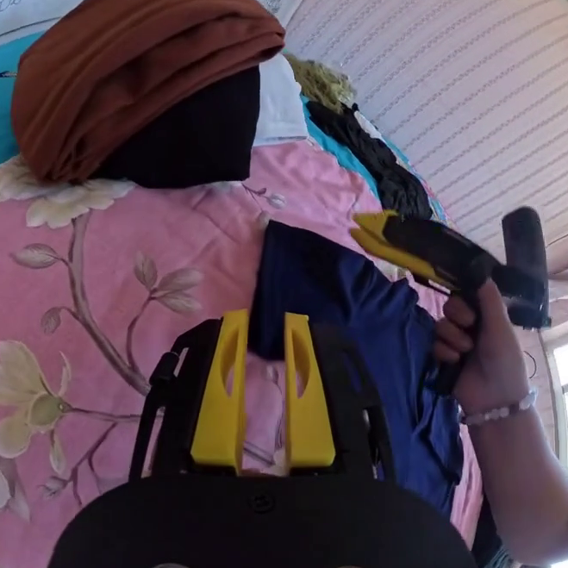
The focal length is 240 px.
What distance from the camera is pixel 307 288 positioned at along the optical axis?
0.28m

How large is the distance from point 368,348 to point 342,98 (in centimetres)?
104.8

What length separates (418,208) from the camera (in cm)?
78.5

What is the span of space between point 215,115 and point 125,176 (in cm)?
10.8

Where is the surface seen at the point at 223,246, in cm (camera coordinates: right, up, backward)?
(-6.1, 3.9, -24.1)

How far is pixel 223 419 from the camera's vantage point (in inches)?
2.56

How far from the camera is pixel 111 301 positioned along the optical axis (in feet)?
0.49

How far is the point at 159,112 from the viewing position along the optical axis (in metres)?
0.17

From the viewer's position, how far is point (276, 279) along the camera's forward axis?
255 millimetres

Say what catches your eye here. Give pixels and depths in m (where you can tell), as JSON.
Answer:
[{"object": "pink floral bedspread", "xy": [28, 277]}, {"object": "striped wall", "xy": [474, 78]}, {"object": "short-sleeve garment", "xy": [371, 321], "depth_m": 0.334}]

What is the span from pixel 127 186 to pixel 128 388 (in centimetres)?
19.4

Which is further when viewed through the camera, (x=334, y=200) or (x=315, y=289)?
(x=334, y=200)

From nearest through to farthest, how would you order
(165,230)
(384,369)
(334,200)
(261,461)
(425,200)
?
1. (261,461)
2. (165,230)
3. (384,369)
4. (334,200)
5. (425,200)

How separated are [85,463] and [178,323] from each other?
12.3 cm

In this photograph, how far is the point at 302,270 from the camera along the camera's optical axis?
0.28 metres

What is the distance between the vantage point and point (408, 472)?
259 mm

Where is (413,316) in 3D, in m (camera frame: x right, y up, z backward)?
(0.248, -0.057, -0.425)

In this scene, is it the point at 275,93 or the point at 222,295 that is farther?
the point at 275,93
